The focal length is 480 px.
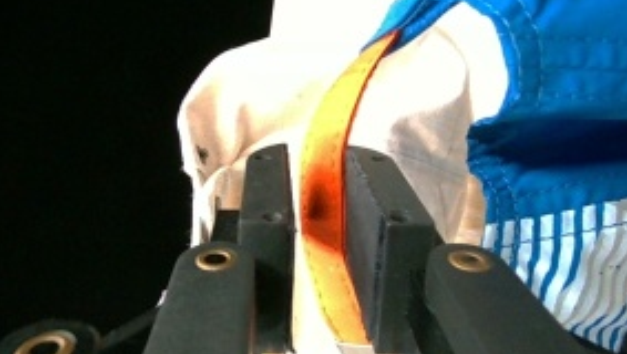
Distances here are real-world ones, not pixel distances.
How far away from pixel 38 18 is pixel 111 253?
59.4cm

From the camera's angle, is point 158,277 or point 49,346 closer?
point 49,346

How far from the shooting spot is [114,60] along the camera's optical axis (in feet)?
3.852

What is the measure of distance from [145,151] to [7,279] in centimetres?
43.5

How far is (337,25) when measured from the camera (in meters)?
0.553

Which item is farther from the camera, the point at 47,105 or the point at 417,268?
the point at 47,105

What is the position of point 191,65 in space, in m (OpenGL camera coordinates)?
(-0.340, 0.312, -1.306)

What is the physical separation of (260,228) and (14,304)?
1229 millimetres

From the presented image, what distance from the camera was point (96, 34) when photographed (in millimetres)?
1143

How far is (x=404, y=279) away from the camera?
0.082 meters

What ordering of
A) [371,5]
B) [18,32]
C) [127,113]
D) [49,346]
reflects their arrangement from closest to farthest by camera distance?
[49,346] → [371,5] → [18,32] → [127,113]

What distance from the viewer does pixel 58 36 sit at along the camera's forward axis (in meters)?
1.087

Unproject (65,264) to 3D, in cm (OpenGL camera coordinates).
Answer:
(-59.9, -21.2, -112.4)

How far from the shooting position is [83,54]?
112.5cm

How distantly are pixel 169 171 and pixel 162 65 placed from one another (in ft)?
0.942

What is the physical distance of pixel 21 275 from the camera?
1067 mm

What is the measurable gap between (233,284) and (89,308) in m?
1.264

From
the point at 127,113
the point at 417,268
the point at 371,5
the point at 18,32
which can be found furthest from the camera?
the point at 127,113

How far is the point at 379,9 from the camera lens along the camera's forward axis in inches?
19.57

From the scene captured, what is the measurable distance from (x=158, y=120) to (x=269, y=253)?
4.100 ft

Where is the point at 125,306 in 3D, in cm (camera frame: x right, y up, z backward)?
(-48.6, -33.4, -121.8)

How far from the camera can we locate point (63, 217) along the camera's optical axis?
1.115 meters
